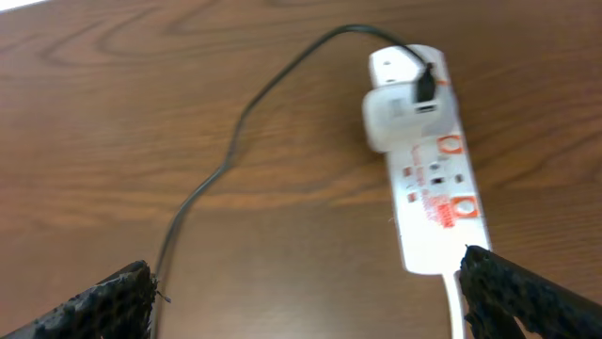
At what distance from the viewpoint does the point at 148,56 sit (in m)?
0.388

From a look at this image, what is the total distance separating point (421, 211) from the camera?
24.6 cm

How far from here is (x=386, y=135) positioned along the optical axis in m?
0.243

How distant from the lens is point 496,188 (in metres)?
0.263

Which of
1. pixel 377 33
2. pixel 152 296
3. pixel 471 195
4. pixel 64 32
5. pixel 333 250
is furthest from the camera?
pixel 64 32

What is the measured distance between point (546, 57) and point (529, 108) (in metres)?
0.056

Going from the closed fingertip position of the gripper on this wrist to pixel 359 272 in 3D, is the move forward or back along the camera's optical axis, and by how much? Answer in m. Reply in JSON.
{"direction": "forward", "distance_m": 0.173}

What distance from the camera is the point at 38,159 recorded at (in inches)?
14.93

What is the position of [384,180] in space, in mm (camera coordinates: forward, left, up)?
(285, -80, -11)

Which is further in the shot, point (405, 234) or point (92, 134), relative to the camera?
point (92, 134)

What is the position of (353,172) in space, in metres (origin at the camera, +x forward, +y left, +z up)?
(0.293, -0.053, -0.005)

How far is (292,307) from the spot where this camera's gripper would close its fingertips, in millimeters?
197

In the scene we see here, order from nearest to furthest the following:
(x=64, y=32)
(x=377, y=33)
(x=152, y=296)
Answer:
(x=152, y=296), (x=377, y=33), (x=64, y=32)

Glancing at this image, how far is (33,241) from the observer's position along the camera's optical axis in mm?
347

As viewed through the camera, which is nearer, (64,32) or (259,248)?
(259,248)

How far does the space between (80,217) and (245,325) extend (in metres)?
0.228

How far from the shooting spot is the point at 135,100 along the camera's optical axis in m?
0.373

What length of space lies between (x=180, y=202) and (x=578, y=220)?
36.0 centimetres

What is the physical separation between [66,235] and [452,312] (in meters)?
0.397

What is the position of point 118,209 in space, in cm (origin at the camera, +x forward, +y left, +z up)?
(33.6, 19.9, -4.6)

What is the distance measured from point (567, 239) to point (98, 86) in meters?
0.524

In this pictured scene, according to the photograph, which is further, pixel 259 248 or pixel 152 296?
pixel 259 248

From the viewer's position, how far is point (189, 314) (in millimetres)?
288

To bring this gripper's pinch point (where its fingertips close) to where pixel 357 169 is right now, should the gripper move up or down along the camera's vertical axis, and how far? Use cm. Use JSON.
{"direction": "up", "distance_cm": 3.3}

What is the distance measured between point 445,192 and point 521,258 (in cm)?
8.2

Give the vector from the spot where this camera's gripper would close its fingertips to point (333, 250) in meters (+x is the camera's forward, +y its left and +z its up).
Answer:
(0.183, -0.032, -0.039)

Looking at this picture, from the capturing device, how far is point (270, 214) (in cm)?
29.9
